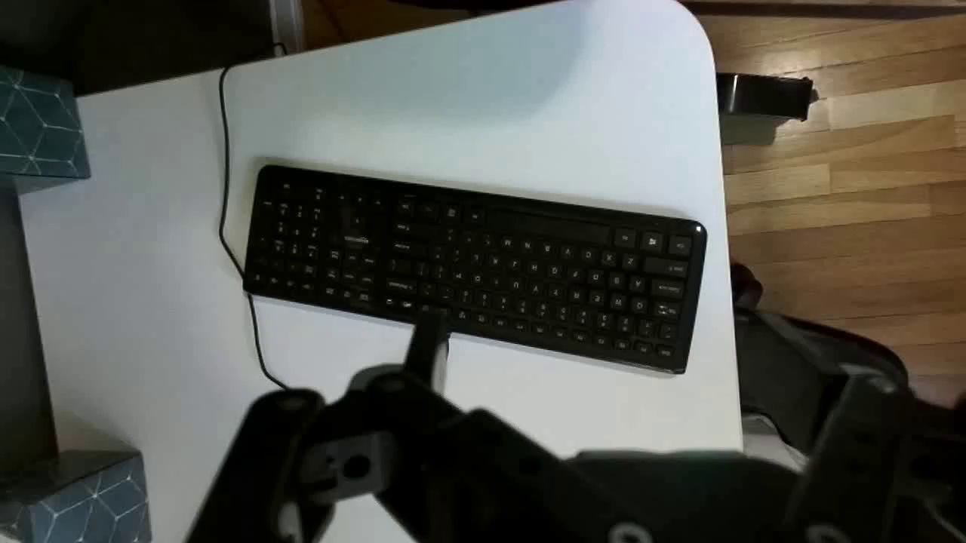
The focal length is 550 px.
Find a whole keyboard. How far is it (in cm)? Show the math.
Position in the image: (483, 263)
Edge pixels: (248, 231), (697, 299)
Size in the image = √((697 − 248)² + (299 − 231)²) = 454 px
Real size ≈ 45.2 cm
Depth = focal length × real size ÷ size in the image = 550 × 45.2 ÷ 454 = 54.8 cm
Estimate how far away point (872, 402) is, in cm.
10.8
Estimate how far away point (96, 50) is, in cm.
70.3
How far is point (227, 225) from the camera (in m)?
0.610
